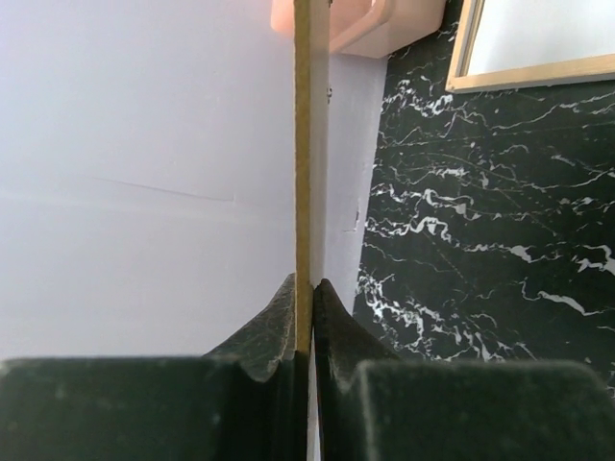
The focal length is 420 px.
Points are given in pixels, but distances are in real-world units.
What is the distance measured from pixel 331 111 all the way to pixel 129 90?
33.2 centimetres

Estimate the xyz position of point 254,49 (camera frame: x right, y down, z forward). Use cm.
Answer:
(-8.8, -30.0, 69.0)

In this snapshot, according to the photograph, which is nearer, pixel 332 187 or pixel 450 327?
pixel 450 327

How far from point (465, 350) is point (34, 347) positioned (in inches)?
24.90

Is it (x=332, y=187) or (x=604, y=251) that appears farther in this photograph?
(x=332, y=187)

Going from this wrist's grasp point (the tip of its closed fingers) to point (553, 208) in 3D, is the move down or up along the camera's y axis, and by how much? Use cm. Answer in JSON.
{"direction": "up", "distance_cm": 4.0}

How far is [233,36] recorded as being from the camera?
67.9cm

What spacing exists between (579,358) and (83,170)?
0.677m

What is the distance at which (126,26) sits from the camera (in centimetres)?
63.2

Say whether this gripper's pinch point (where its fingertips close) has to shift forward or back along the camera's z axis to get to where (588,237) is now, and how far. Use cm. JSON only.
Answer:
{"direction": "forward", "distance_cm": 20.8}

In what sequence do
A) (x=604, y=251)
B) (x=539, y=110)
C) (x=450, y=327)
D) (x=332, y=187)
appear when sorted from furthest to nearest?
1. (x=332, y=187)
2. (x=450, y=327)
3. (x=539, y=110)
4. (x=604, y=251)

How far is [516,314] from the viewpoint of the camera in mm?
422

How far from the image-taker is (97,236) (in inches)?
25.72

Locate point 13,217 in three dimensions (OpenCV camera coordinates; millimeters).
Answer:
(-434, -19, 616)

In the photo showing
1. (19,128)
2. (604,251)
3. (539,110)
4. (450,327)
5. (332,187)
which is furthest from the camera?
(332,187)

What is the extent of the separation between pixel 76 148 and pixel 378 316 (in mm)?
540

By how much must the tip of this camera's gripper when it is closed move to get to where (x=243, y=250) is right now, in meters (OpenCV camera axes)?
(-0.111, 0.015, 0.577)

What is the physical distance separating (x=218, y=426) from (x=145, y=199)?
0.686 meters

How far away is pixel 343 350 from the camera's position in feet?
0.268

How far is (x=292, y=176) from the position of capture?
73.7cm

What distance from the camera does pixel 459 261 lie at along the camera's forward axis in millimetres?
510

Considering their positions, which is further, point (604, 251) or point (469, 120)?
point (469, 120)

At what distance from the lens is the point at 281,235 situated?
0.744 m

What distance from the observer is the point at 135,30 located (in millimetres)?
636

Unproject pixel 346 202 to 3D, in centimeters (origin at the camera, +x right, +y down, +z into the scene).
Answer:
(7.3, -5.3, 77.2)

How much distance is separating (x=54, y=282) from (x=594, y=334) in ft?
2.298

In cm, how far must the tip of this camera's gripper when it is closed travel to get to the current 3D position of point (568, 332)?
32.7
